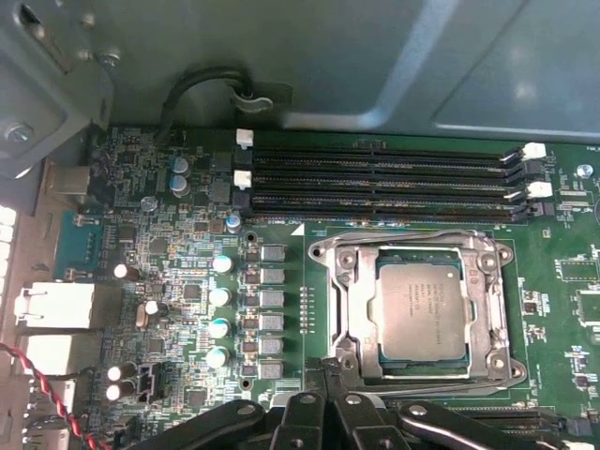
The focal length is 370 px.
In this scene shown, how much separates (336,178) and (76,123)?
0.11m

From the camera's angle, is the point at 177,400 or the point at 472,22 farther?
the point at 177,400

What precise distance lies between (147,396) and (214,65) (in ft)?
0.45

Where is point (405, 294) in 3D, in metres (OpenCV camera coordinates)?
(0.048, 0.030, 0.170)

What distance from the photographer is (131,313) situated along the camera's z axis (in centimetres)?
16.7

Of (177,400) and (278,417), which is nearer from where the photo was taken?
(278,417)

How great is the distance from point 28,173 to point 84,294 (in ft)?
0.17

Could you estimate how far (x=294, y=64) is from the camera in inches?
5.92

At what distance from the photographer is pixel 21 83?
0.343ft

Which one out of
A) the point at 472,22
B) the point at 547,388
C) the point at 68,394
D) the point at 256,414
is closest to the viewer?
the point at 256,414

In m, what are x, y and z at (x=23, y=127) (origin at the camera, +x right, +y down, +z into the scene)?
(-0.084, -0.031, 0.111)

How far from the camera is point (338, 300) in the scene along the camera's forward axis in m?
0.17

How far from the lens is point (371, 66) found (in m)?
0.15

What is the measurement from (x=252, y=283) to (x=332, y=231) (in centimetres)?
4.6

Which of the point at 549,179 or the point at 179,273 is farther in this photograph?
the point at 549,179

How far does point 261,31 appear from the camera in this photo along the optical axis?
0.13m

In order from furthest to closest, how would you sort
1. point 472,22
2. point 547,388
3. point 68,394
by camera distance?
point 547,388 → point 68,394 → point 472,22

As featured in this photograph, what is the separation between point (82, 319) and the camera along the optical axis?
13.8 cm

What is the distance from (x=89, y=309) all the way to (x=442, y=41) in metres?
0.16

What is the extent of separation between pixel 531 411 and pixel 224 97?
0.653ft

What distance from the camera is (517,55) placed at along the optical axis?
0.14 metres

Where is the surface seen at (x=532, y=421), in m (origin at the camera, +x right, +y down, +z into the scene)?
(0.104, 0.086, 0.164)

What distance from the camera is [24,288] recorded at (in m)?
0.14
